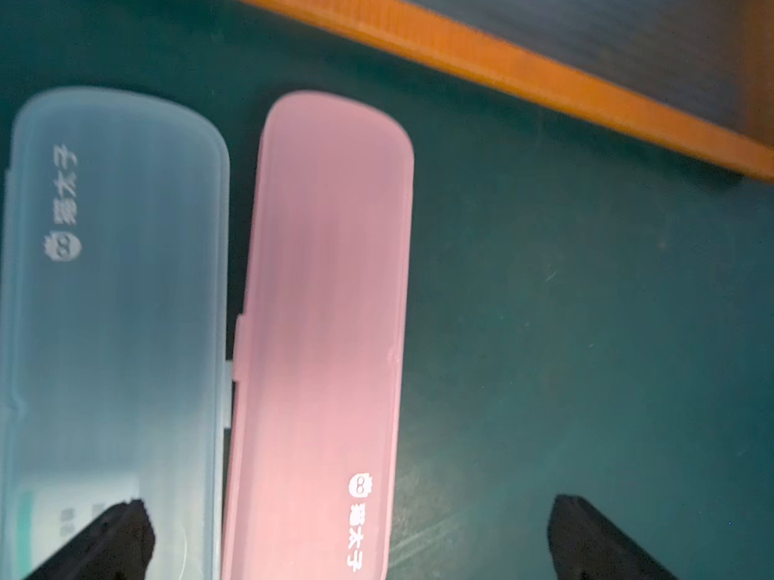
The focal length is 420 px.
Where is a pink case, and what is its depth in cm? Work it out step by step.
Location: (318, 340)
Edge pixels: (234, 349), (401, 359)
Apparent size = √((401 − 234)² + (359 − 349)²) = 167 px
True size ≈ 7.5 cm
Depth = focal length × true size / apparent size = 420 × 7.5 / 167 = 18.9 cm
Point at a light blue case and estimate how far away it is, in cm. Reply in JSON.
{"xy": [111, 389], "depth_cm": 15.4}
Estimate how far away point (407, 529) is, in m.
0.209
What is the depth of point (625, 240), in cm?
28.0
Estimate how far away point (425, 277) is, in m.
0.218
